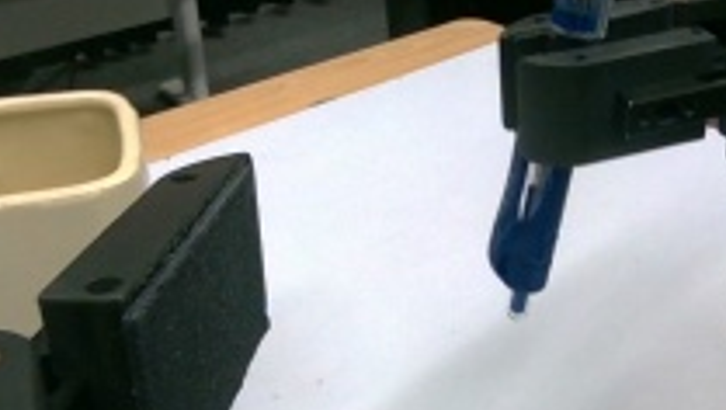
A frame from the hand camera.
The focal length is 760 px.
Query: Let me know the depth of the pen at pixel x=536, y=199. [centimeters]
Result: Maybe 16.8 cm.
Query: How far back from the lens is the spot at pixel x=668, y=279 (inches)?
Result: The spot at pixel x=668, y=279 sits about 14.8 in away.
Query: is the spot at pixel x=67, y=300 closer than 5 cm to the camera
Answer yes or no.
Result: no
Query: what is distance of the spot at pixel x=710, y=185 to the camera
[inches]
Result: 17.9 in, roughly.
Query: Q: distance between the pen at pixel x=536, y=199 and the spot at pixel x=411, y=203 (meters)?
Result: They're about 0.279 m apart.
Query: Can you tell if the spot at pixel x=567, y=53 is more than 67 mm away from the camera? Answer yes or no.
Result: yes
